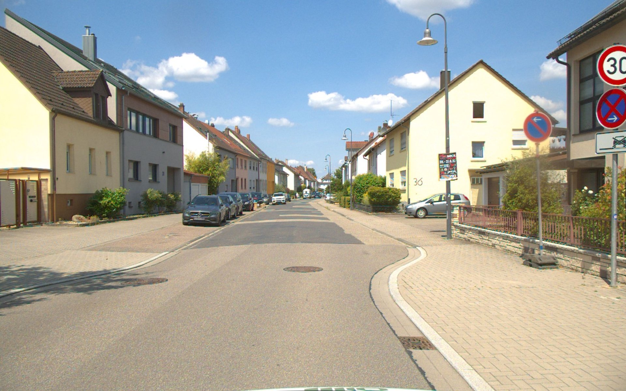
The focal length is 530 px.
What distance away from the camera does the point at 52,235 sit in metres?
19.8

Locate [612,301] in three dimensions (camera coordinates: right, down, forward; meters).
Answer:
(4.05, 1.43, 7.25)

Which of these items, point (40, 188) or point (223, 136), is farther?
point (223, 136)

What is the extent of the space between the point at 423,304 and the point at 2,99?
79.0ft

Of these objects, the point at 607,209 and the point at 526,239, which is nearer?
the point at 607,209

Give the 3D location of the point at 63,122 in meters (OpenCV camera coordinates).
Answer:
(-12.44, -3.26, 25.70)

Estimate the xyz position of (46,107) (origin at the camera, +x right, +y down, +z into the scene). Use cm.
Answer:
(-1259, -376, 2438)

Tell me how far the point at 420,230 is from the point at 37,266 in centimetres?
1464

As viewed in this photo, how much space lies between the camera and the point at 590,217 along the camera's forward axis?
449 inches

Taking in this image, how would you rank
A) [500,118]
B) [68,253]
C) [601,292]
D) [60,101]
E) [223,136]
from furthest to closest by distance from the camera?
1. [223,136]
2. [500,118]
3. [60,101]
4. [68,253]
5. [601,292]

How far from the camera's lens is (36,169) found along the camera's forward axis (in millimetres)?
24375

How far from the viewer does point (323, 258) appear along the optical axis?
1266 cm

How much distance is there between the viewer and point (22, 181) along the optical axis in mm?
24389

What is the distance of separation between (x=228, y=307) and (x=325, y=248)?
736cm

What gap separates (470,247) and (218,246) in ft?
24.5

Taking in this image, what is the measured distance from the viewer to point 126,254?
14571 mm

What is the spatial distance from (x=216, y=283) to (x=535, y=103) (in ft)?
113

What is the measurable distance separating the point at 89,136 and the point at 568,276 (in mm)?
26174

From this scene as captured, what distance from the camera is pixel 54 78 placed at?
3020cm

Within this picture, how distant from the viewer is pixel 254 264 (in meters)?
11.9

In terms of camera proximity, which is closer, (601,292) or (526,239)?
(601,292)

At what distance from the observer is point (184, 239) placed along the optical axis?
19.4m

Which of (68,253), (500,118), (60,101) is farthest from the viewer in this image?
(500,118)
